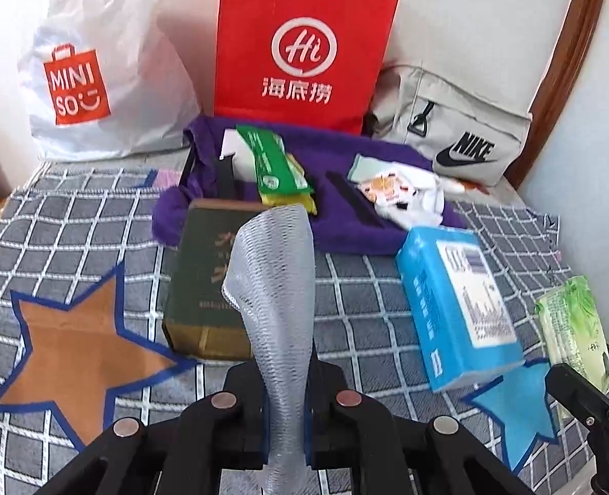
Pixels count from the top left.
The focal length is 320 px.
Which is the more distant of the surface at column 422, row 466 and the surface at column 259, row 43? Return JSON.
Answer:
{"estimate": "surface at column 259, row 43"}
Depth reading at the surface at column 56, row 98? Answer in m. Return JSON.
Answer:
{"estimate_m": 0.26}
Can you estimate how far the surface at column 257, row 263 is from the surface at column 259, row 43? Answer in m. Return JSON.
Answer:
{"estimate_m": 0.37}
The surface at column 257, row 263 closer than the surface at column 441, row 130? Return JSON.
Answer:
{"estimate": true}
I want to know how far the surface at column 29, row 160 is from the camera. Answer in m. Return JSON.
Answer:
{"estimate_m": 0.47}
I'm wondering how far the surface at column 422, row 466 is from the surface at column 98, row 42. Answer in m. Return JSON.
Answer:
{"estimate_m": 0.40}
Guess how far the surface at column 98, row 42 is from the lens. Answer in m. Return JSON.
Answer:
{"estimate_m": 0.22}
